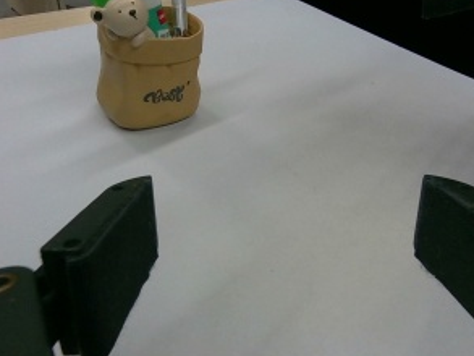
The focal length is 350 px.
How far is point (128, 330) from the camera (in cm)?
17.3
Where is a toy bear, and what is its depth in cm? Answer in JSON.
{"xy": [122, 16], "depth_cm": 22.1}
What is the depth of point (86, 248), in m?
0.064
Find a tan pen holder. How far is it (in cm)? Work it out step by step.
Location: (148, 84)
Opposite edges: (101, 71), (196, 71)
Apparent size = 196 − 101 = 95 px
Actual size ≈ 7.1 cm
Distance = focal length × actual size / apparent size = 350 × 7.1 / 95 = 26.2 cm
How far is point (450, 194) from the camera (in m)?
0.086
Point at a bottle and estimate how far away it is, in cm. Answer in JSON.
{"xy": [159, 26], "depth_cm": 26.8}
